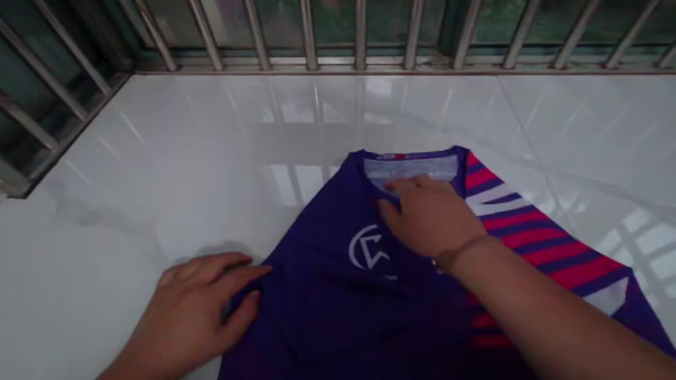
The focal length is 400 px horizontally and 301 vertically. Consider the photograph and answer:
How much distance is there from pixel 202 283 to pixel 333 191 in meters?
0.23

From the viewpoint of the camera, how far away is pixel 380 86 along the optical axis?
889mm

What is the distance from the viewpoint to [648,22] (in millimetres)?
694

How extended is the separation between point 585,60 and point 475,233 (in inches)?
25.69

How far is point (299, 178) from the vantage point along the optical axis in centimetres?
124.7

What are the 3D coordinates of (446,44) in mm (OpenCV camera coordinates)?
(232, -410, 800)

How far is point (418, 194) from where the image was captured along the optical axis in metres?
0.48

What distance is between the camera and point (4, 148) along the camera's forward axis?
0.60 metres

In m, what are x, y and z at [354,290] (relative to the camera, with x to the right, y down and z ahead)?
(0.018, 0.148, 0.511)

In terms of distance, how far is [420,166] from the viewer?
638 mm

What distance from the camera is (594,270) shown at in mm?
519

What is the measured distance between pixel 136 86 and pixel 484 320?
0.83 meters

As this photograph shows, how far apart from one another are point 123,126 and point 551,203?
33.18 inches

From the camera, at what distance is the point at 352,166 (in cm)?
62.7

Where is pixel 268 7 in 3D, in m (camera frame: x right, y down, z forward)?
(-0.826, -2.836, 4.308)

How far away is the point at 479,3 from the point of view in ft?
2.14
